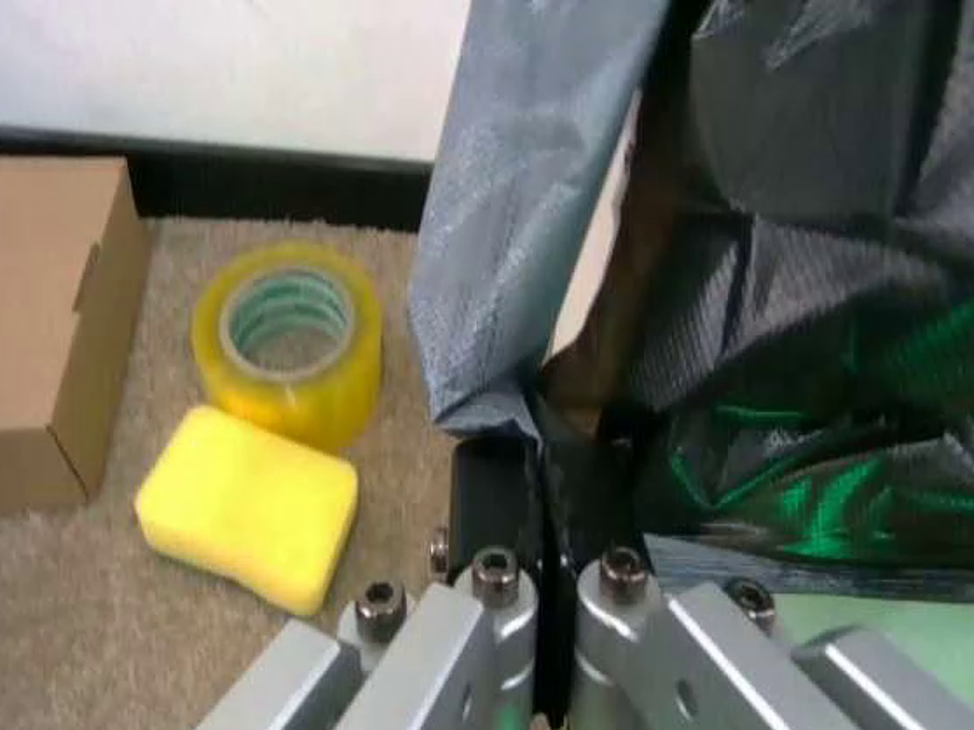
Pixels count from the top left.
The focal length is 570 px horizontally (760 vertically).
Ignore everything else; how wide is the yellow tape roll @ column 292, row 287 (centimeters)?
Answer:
About 13 centimeters, judging by the image.
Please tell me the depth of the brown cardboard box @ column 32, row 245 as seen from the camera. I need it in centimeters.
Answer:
Close to 36 centimeters.
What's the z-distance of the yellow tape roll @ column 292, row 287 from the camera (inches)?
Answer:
The yellow tape roll @ column 292, row 287 sits about 16 inches away.
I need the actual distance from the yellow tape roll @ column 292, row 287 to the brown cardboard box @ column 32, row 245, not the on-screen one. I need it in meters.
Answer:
Close to 0.16 meters.
